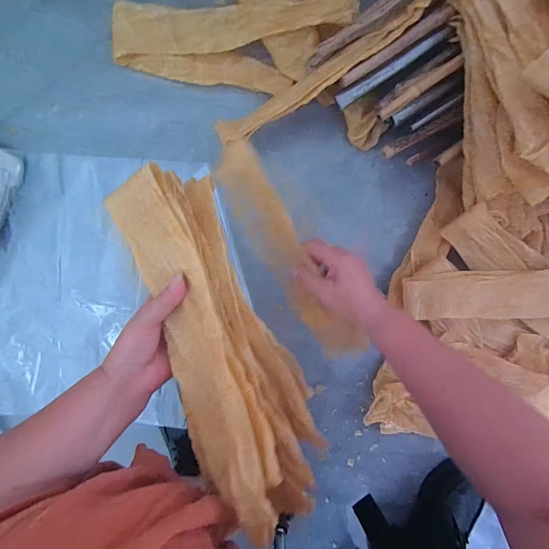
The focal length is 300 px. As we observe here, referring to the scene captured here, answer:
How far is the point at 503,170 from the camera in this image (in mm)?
407

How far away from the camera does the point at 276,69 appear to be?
48.3cm

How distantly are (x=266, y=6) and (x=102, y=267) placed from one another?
1.629 ft

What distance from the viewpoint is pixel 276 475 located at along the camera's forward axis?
0.840 feet

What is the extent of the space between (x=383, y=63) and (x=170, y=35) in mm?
337

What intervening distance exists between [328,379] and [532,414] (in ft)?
1.068

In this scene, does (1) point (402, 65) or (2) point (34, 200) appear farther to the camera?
(2) point (34, 200)

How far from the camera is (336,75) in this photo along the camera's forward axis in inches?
16.36

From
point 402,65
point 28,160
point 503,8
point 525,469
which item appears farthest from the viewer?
point 28,160

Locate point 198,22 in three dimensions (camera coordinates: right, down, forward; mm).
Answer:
(-120, -399, 474)

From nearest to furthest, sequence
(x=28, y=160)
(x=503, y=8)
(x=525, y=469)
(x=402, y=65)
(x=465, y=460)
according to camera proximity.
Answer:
(x=525, y=469) < (x=465, y=460) < (x=503, y=8) < (x=402, y=65) < (x=28, y=160)

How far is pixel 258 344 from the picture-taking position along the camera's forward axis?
1.043 ft

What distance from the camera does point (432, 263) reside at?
1.589 feet

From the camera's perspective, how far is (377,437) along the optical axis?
549 mm

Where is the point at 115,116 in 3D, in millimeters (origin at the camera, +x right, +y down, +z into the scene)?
(-271, -269, 508)

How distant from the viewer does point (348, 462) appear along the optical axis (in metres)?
0.552

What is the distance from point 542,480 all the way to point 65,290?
2.126ft

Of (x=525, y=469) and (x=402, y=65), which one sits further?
(x=402, y=65)

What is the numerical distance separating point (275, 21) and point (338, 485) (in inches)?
30.59

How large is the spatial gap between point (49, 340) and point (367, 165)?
640mm

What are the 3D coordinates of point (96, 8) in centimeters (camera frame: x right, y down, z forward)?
(-29.4, -44.0, 49.2)

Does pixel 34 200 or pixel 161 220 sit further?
pixel 34 200

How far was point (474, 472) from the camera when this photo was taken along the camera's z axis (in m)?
0.274
